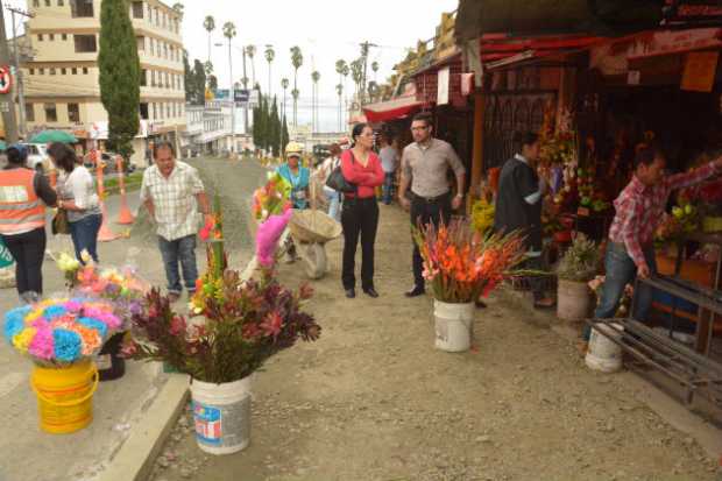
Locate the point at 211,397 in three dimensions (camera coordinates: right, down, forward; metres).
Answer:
(-0.86, 0.91, 3.35)

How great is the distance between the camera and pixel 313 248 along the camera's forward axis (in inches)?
289

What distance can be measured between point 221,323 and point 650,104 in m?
5.25

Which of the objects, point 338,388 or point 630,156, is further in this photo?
point 630,156

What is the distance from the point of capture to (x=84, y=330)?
369cm

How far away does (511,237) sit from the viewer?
217 inches

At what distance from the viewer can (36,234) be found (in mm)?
5648

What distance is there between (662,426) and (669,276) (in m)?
1.23

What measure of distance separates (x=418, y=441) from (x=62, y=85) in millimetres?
51138

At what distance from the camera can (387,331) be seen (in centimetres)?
550

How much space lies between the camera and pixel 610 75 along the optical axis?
610 cm

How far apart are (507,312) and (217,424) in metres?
3.54

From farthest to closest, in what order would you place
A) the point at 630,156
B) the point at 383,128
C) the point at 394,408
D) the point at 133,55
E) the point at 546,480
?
the point at 133,55 > the point at 383,128 > the point at 630,156 > the point at 394,408 > the point at 546,480

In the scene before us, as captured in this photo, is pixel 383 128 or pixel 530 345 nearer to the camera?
pixel 530 345

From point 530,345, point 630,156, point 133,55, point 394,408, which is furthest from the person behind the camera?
point 133,55

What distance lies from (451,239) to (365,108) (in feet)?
34.2

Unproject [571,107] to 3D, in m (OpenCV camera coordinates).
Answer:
(2.39, -1.51, 6.61)

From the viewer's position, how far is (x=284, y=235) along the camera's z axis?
7.62 m

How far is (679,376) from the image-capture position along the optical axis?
3475 millimetres

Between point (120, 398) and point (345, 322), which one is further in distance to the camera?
point (345, 322)

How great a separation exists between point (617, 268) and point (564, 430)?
4.70ft

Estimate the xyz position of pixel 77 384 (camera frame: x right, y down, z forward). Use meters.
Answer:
(-1.83, 0.93, 3.76)

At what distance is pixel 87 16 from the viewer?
46500 millimetres
